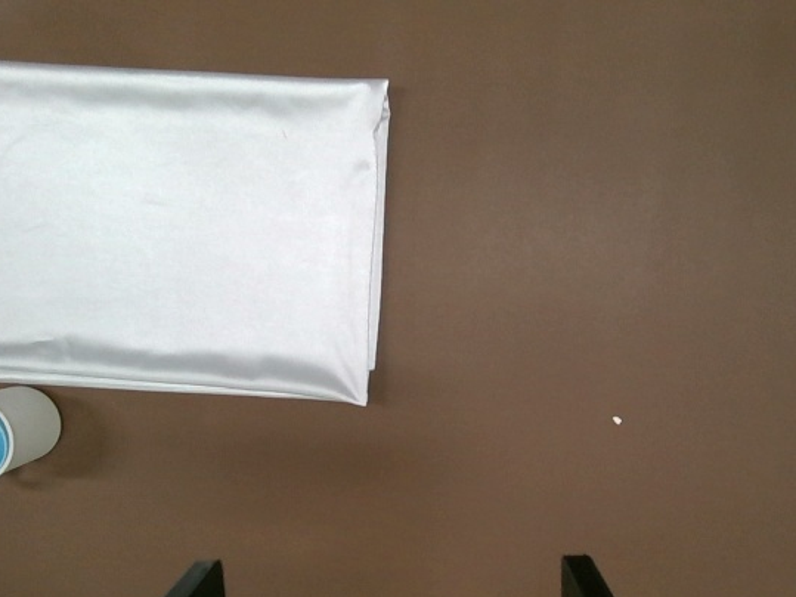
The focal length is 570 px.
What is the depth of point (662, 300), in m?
0.630
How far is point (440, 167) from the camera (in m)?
0.620
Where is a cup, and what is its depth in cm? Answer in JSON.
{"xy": [8, 427], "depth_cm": 57.4}
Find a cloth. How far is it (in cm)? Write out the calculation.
Pixel: (172, 229)
Opposite edges: (159, 390), (174, 72)
Size in pixels = √((174 − 159)² + (390 − 72)²) = 318 px
True size ≈ 34.7 cm
Distance from the camera = focal length × true size ÷ size in pixels = 570 × 34.7 ÷ 318 = 62.2 cm
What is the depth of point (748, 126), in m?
0.607
